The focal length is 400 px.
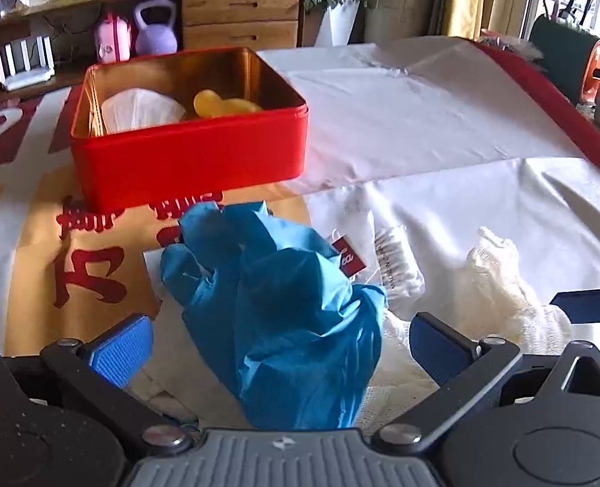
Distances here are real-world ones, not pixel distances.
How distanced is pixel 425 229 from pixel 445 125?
214mm

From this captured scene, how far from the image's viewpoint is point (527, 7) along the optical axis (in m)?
1.40

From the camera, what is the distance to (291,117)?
28.9 cm

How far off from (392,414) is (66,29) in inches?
78.69

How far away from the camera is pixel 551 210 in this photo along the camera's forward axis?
325 millimetres

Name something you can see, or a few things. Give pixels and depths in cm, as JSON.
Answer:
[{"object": "crumpled blue glove", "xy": [280, 298], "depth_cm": 14.8}, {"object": "small red-tagged sachet", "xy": [349, 257], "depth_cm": 18.5}, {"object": "yellow rubber duck", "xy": [221, 103], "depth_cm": 35.2}, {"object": "red tin box", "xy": [190, 160], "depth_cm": 28.0}, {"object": "white plastic cup", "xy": [140, 109], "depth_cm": 33.5}]

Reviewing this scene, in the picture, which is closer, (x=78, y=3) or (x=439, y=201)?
(x=439, y=201)

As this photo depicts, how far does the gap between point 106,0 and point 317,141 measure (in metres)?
1.41

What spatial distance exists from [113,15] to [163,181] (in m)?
1.51

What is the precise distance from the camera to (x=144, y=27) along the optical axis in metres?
1.37

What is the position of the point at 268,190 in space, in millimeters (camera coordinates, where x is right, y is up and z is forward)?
(-24, 42, 314)

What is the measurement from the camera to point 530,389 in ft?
0.26

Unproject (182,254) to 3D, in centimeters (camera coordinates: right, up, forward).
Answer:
(-5.9, -0.6, 19.6)

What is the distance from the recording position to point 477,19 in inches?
58.46

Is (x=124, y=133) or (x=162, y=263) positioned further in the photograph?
(x=124, y=133)

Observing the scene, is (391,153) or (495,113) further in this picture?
(495,113)

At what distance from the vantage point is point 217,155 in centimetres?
28.6

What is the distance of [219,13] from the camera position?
141.1 centimetres
